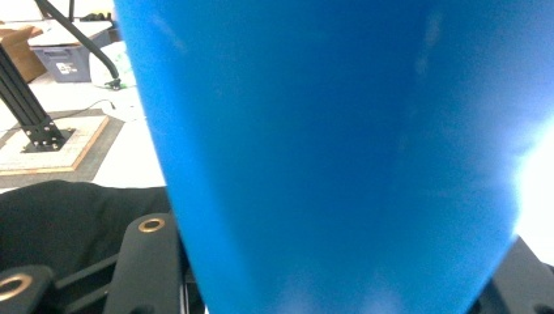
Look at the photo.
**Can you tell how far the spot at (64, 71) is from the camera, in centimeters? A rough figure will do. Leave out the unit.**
293

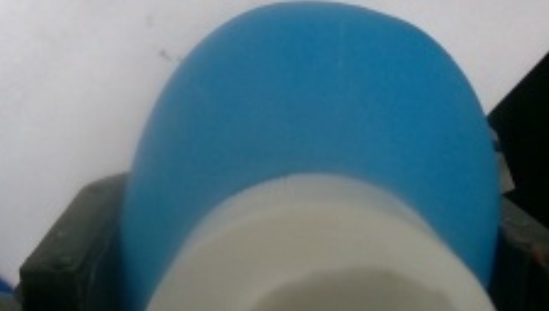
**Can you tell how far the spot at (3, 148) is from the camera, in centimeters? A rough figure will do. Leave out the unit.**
32

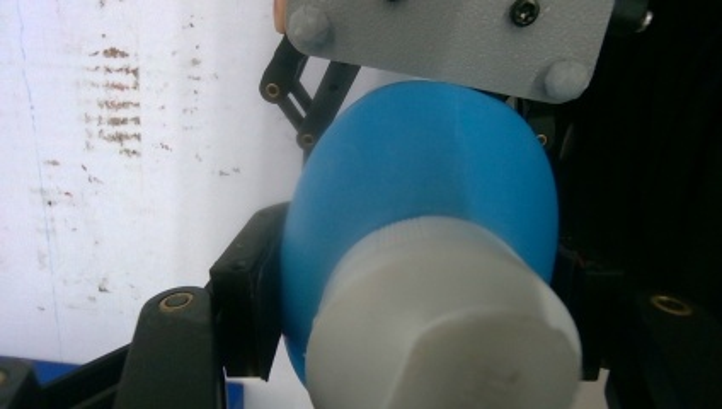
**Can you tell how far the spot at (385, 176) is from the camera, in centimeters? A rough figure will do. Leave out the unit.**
8

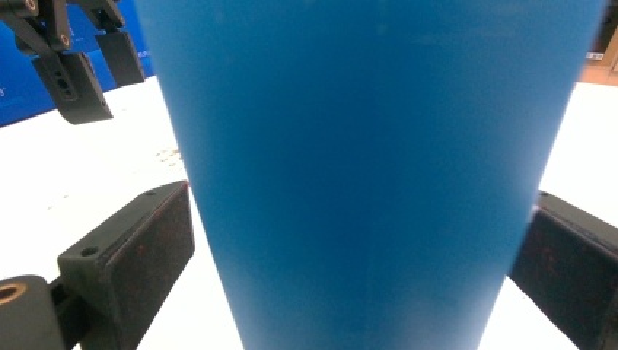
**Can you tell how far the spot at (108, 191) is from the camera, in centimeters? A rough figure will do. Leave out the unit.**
24

